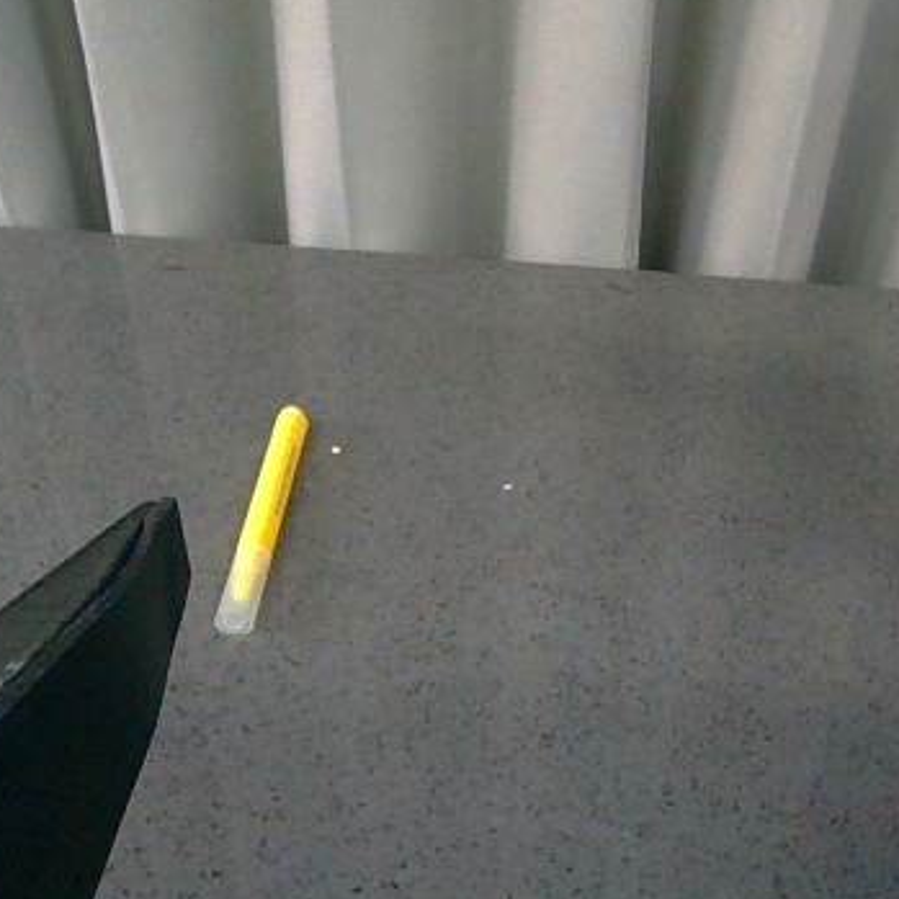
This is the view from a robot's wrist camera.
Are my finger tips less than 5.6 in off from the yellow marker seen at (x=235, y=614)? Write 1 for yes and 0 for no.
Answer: 0
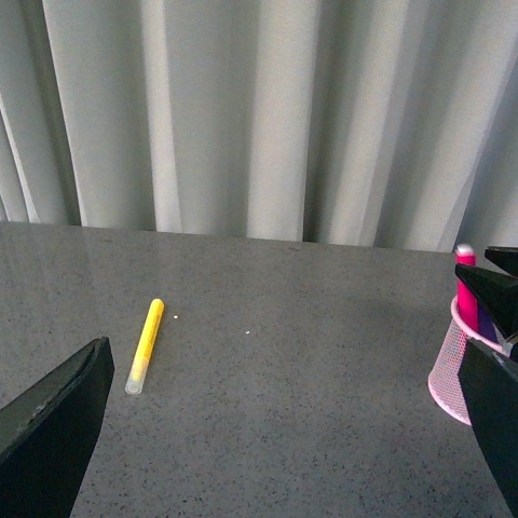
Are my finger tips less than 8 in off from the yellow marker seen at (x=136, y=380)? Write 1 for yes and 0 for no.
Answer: 0
